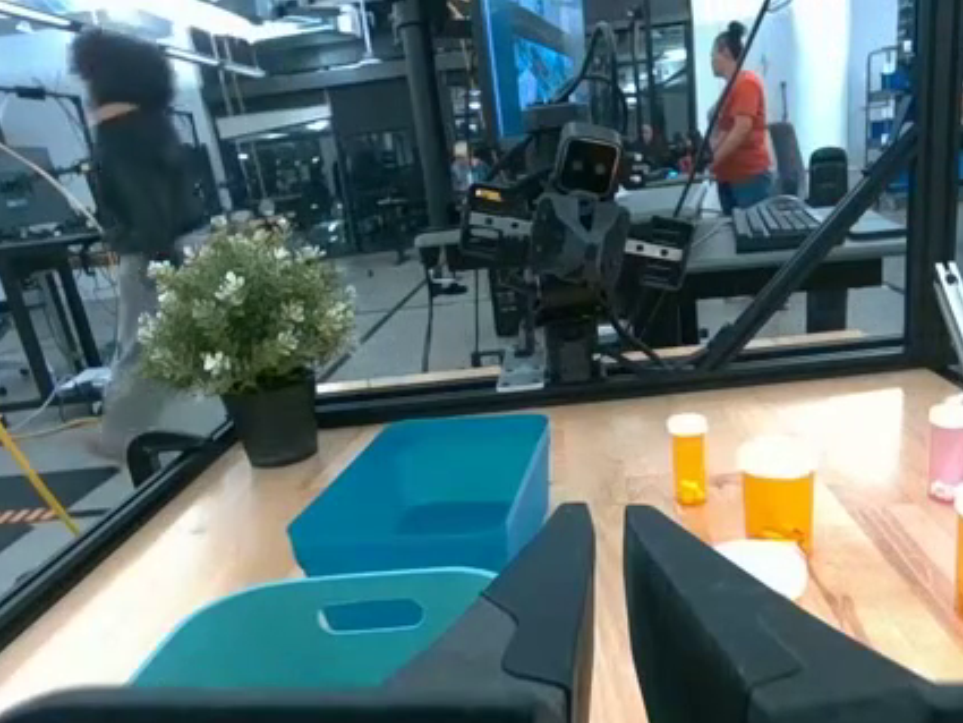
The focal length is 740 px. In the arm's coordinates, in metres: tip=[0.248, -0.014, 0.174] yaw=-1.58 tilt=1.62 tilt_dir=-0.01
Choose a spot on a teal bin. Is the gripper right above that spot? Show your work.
Teal bin: at (288, 635)
Spot straight below the gripper: below the picture
Gap right in the picture ≈ -0.141 m
Gap up in the picture ≈ 0.183 m
Picture right, in the arm's axes = (cos(yaw), sin(yaw)) = (cos(-1.58), sin(-1.58)) = (-0.009, -1.000)
Picture up, in the arm's axes = (-sin(yaw), cos(yaw)) = (1.000, -0.009)
Move = gap right × picture right + gap up × picture up = -0.141 × (-0.009, -1.000) + 0.183 × (1.000, -0.009) = (0.184, 0.139) m
Target = tip + move = (0.248, -0.014) + (0.184, 0.139) = (0.432, 0.125) m
Distance to move = √(0.184² + 0.139²) = 0.231 m
Lined up (within 0.02 m)? 0.231 ≥ 0.02, so no
